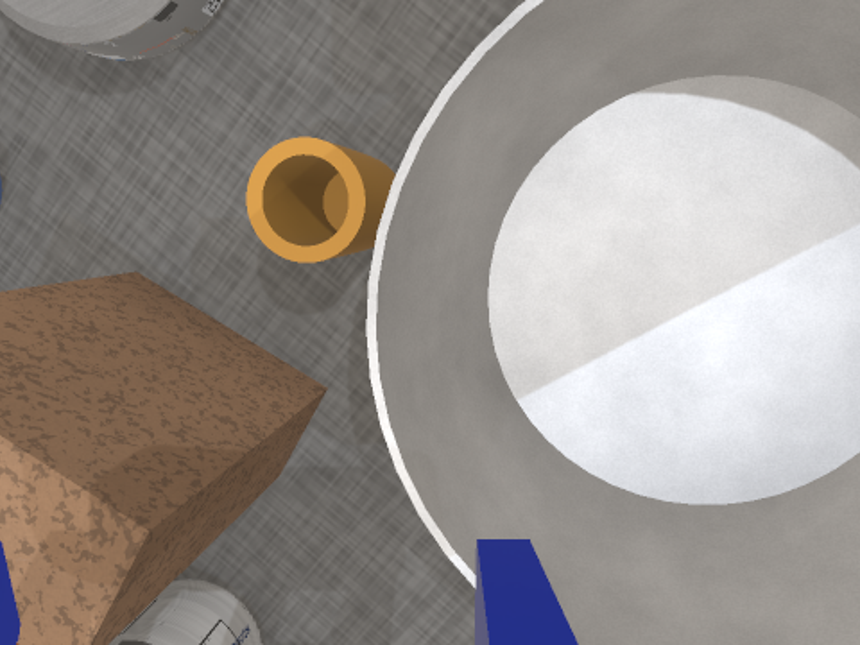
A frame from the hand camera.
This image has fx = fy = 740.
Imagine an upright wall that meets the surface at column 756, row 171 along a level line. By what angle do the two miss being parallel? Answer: Approx. 90 degrees
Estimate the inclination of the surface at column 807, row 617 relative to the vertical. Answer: Approx. 14 degrees
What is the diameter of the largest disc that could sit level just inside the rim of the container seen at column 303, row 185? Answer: Approx. 24 millimetres
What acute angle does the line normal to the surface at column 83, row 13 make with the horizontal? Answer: Approx. 90 degrees
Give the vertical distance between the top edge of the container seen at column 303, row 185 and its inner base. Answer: Approx. 54 millimetres
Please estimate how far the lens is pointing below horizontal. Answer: Approx. 78 degrees
